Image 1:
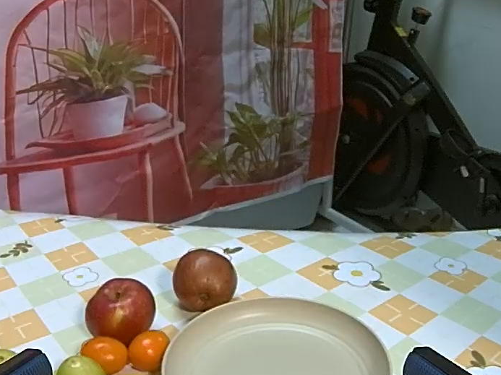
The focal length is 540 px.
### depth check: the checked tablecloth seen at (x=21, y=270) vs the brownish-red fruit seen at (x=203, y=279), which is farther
checked tablecloth

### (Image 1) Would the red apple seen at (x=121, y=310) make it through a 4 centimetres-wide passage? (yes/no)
No

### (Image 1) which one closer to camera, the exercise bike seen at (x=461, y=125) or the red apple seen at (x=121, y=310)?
red apple

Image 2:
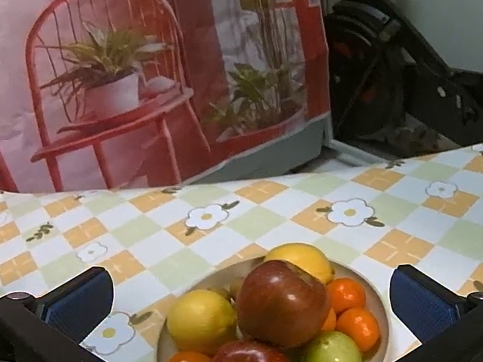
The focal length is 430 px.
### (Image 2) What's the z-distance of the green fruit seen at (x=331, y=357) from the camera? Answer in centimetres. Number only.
27.2

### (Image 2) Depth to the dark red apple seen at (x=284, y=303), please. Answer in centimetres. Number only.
26.9

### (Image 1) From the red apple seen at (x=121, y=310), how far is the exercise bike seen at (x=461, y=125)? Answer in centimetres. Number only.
110.8

